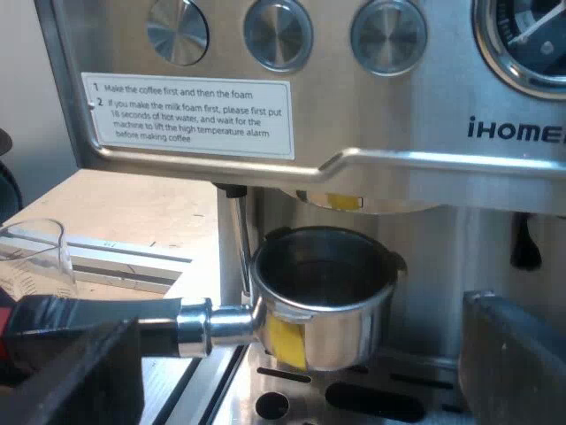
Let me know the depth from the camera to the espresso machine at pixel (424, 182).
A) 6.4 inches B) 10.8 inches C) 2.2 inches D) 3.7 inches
A

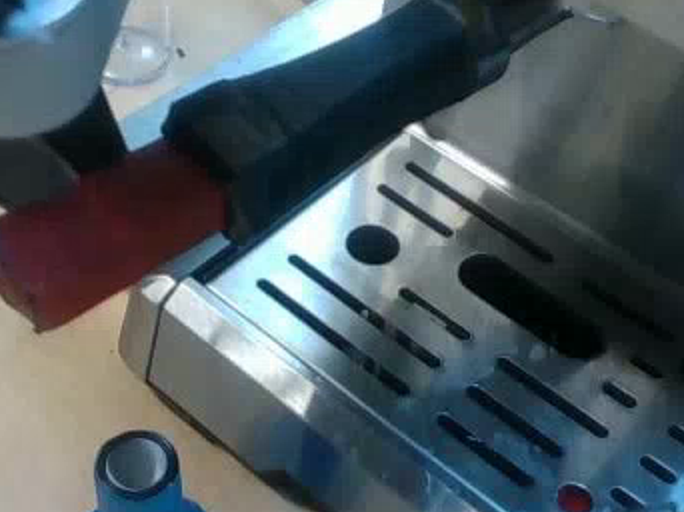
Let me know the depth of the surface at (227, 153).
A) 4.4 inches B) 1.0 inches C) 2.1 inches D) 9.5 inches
D

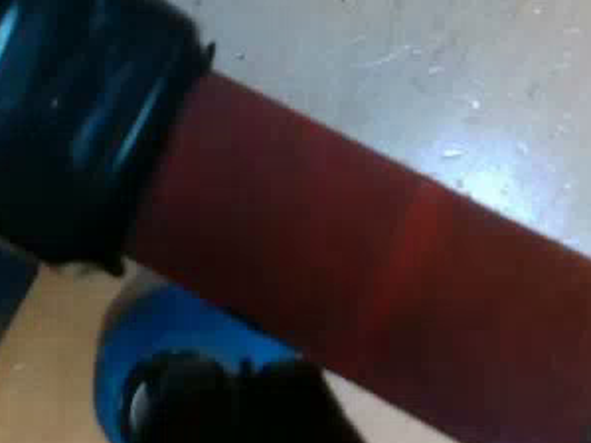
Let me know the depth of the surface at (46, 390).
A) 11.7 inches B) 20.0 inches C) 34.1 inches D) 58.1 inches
A

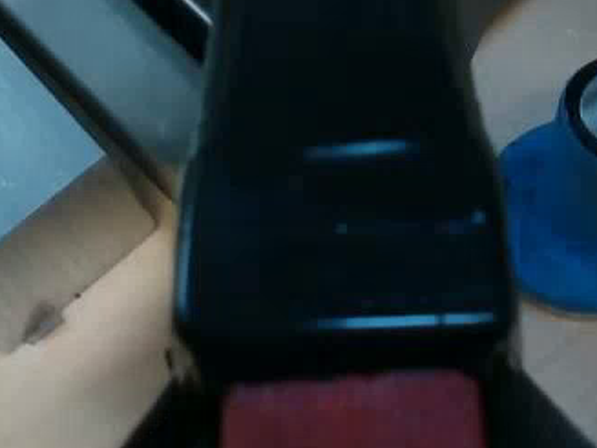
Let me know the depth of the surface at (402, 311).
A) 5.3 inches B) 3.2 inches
B

